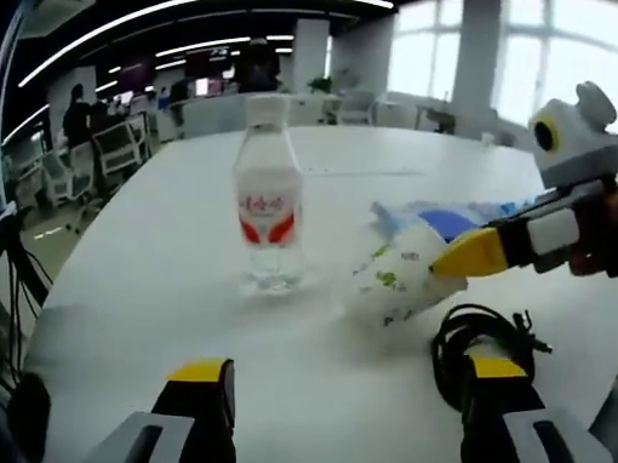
How far should the jaws open to grab the red-and-white label? Use centimetres. Number only.
Answer: 4.6
Checking: how far is the red-and-white label @ (269, 213) from the paper cup @ (393, 286)? Use centimetres. Number only.
Answer: 10.4
Work out how far the red-and-white label is from the camera's viewpoint. Use centimetres. Number only.
Answer: 18.6
